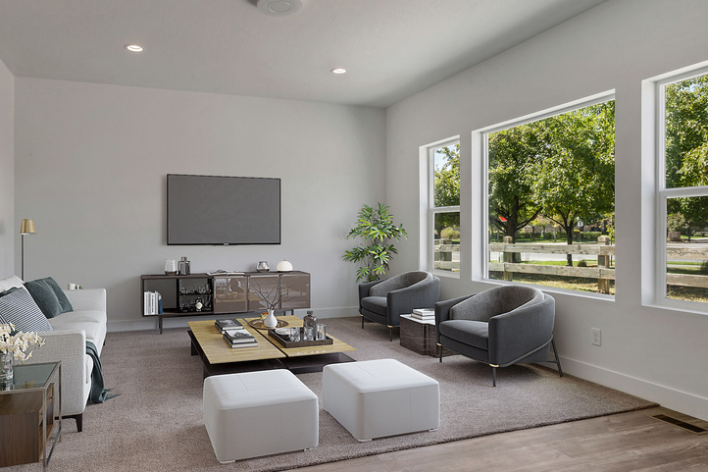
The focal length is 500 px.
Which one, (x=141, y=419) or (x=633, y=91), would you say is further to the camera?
(x=633, y=91)

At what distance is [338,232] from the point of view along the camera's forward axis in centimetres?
684

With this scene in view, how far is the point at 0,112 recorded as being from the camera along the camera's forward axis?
4582 mm

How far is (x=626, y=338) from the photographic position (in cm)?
390

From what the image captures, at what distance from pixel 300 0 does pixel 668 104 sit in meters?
2.71

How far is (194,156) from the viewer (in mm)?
5975

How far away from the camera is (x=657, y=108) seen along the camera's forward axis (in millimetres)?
3833

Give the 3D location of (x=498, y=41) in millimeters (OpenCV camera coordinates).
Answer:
(1283, -1757, 4687)

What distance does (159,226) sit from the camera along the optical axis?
5805mm

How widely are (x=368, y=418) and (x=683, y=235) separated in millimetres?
2549

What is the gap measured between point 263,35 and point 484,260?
125 inches

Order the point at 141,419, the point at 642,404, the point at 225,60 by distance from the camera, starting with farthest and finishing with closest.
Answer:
1. the point at 225,60
2. the point at 642,404
3. the point at 141,419

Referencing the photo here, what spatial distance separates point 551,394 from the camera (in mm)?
3757

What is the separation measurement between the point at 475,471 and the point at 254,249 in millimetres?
4315

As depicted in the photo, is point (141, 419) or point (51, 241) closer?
point (141, 419)

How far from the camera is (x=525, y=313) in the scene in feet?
13.2

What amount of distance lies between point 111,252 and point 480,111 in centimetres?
441

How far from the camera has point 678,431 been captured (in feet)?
10.4

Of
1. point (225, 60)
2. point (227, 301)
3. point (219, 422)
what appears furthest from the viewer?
point (227, 301)

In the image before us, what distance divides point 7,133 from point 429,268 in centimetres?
504

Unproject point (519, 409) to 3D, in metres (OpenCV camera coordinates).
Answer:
(1.07, 1.14, 3.42)

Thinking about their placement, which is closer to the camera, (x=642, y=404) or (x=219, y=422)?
(x=219, y=422)

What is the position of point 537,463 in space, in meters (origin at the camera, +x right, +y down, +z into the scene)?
(0.92, 1.16, 2.66)
